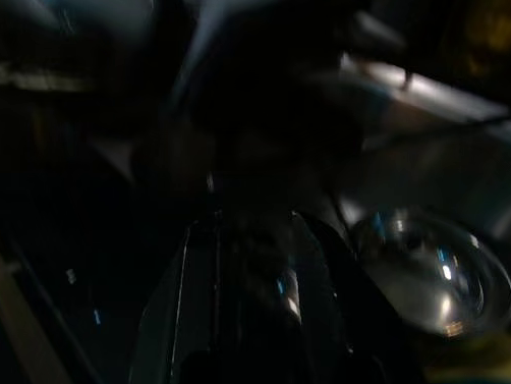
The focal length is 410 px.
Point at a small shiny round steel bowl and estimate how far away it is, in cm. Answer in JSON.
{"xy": [437, 273], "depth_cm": 43.8}
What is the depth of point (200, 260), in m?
0.086
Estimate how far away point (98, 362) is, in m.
0.148
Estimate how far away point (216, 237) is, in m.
0.095
